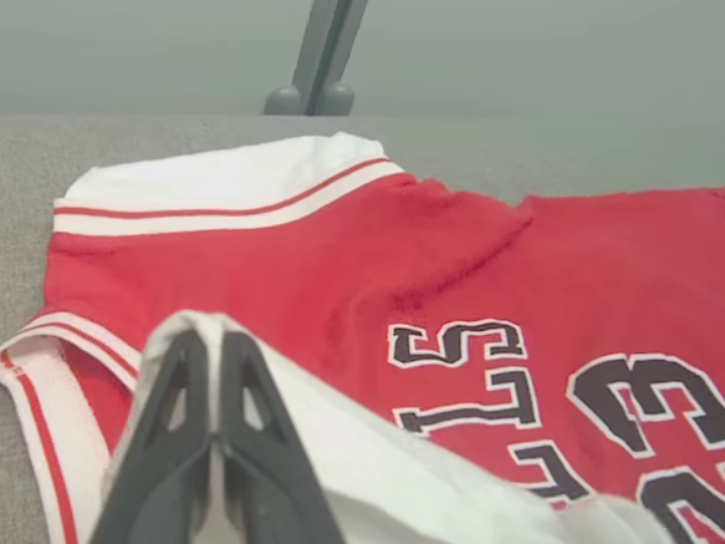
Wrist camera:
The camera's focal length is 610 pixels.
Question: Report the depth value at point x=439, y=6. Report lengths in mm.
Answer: I'd say 719 millimetres.

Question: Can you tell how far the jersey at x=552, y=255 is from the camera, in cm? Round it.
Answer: The camera is 33 centimetres from the jersey at x=552, y=255.

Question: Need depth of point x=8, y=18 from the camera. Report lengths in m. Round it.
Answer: 0.51 metres, roughly.

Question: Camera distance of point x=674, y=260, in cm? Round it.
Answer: Estimated at 36 centimetres.

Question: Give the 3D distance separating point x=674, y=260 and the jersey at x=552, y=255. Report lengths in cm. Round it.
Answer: It's about 7 centimetres.

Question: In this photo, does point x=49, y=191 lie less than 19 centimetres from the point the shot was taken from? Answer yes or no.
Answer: no

